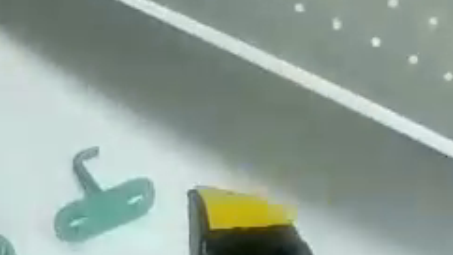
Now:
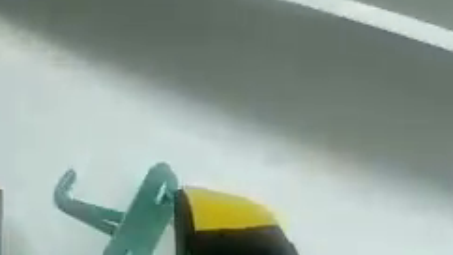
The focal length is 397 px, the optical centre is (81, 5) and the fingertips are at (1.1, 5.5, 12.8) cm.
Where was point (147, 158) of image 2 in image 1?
[129, 170]
